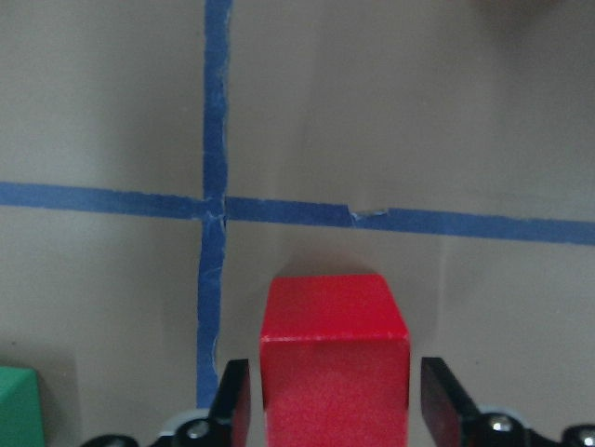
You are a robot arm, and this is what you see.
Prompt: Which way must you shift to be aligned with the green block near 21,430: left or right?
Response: For the green block near 21,430, it's left.

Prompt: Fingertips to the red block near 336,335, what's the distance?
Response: About 3.2 centimetres.

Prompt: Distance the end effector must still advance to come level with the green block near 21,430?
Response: 2.4 centimetres along the approach axis.

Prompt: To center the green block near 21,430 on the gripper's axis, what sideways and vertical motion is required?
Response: It's 13.6 centimetres to the left and 3.6 centimetres down in the gripper's frame.

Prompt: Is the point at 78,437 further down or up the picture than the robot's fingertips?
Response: In the picture, the point at 78,437 appears further down.

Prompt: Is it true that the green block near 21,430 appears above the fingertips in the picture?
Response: No.

